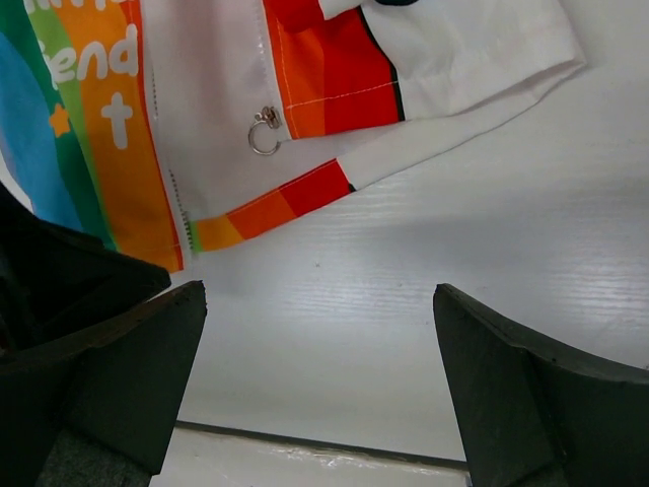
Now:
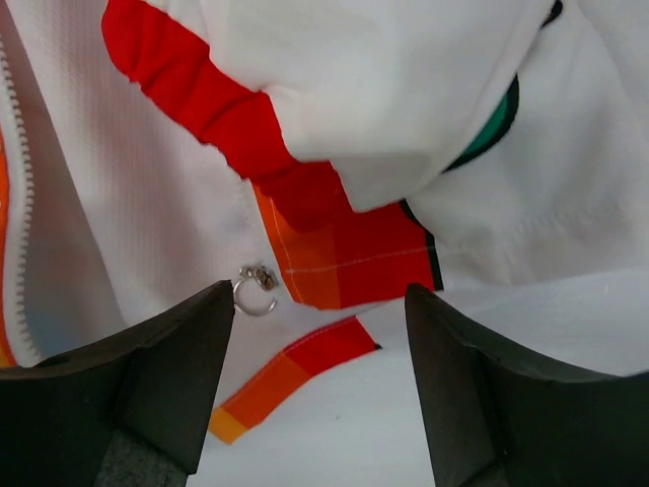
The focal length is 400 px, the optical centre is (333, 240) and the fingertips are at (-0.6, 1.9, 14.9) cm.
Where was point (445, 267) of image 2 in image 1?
[405, 99]
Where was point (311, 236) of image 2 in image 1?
[307, 70]
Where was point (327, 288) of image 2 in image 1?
[315, 118]
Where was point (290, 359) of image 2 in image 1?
[282, 196]
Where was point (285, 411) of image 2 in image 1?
[271, 239]
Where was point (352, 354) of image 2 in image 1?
[331, 196]
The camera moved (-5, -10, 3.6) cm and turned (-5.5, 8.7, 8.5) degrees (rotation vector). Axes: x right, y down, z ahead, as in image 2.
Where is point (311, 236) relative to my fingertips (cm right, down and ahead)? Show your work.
In image 1: (307, 70)
Lens distortion: small
Without the rotation = (307, 70) rotated by (5.5, -8.7, -8.5) degrees = (212, 28)
Disparity in y = 28 - 236 = -208 px
Pixels from centre = 28 - 240 = -212 px
Depth = (focal length × move down - pixels from centre × move ahead) / disparity = (400 × (-10) - (-212) × 3.6) / (-208) = (-4000 - (-763.2)) / (-208) = -3236.8 / (-208) = 15.6 cm
Right of the camera = (x - centre x) × depth / focal length = (311 - 333) × 15.6 / 400 = -0.9 cm
Down from the camera = (y - centre y) × depth / focal length = (236 - 240) × 15.6 / 400 = -0.2 cm
Offset = (right, down, depth) - fingertips = (-0.9, -0.2, 15.6) - (-0.6, 1.9, 14.9) = (-0.3, -2.1, 0.7) cm
Between the fingers? no
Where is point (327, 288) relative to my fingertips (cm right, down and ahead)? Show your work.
In image 1: (315, 118)
Lens distortion: small
Without the rotation = (315, 118) rotated by (5.5, -8.7, -8.5) degrees = (230, 80)
Disparity in y = 80 - 288 = -208 px
Pixels from centre = 80 - 240 = -160 px
Depth = (focal length × move down - pixels from centre × move ahead) / disparity = (400 × (-10) - (-160) × 3.6) / (-208) = (-4000 - (-576)) / (-208) = -3424 / (-208) = 16.5 cm
Right of the camera = (x - centre x) × depth / focal length = (327 - 333) × 16.5 / 400 = -0.2 cm
Down from the camera = (y - centre y) × depth / focal length = (288 - 240) × 16.5 / 400 = 2.0 cm
Offset = (right, down, depth) - fingertips = (-0.2, 2.0, 16.5) - (-0.6, 1.9, 14.9) = (0.4, 0.1, 1.6) cm
Between the fingers? maybe
